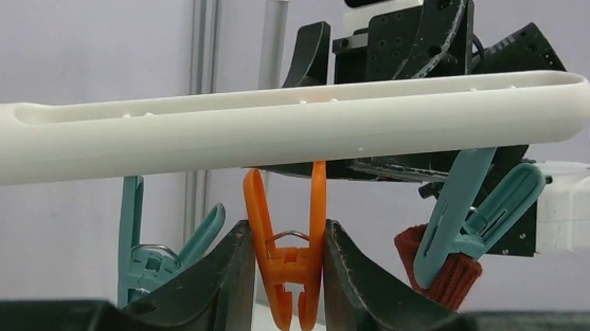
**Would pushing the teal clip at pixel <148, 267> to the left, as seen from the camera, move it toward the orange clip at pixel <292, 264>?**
No

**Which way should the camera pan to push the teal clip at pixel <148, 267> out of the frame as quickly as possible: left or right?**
Right

